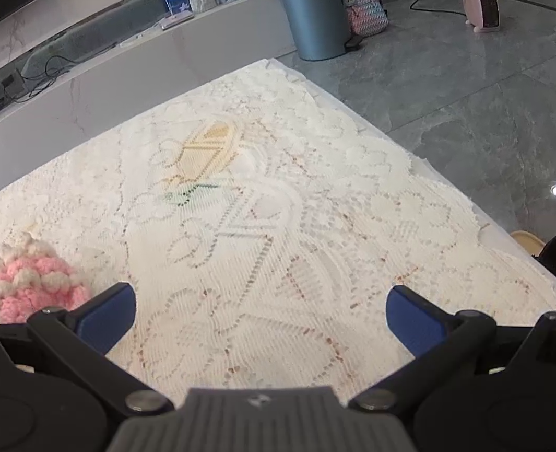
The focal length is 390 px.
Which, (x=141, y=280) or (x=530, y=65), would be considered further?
(x=530, y=65)

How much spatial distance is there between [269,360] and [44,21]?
1.732 m

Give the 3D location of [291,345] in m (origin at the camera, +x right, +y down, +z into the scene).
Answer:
(0.006, 0.054, 0.171)

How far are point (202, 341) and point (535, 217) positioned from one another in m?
0.693

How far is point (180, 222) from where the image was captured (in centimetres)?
25.5

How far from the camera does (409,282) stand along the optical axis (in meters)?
0.177

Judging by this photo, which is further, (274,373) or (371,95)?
(371,95)

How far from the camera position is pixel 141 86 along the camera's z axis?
4.558 feet

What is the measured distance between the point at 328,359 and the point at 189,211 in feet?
0.480

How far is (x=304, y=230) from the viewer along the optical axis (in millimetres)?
220

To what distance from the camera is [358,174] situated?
0.787ft

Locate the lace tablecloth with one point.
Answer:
(269, 208)

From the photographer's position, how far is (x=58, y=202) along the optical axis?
0.334 metres

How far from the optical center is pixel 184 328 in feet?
0.633

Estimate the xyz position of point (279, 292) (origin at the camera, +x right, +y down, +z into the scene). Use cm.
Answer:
(0.1, 3.4, 19.4)

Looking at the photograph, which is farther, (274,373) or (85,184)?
(85,184)

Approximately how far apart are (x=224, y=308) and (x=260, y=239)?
4.8 cm

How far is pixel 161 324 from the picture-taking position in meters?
0.198
